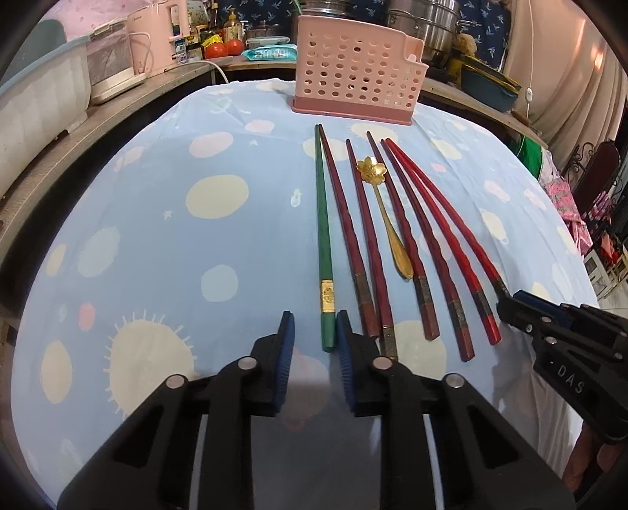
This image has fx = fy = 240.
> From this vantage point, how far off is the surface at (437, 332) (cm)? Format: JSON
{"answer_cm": 12.4}
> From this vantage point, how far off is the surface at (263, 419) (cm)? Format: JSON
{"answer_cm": 9.4}
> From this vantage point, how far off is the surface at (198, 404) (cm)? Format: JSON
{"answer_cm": 6.2}
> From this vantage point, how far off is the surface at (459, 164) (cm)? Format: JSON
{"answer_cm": 25.5}
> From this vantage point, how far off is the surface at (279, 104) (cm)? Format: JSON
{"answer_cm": 30.7}
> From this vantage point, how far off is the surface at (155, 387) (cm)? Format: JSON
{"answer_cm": 9.4}
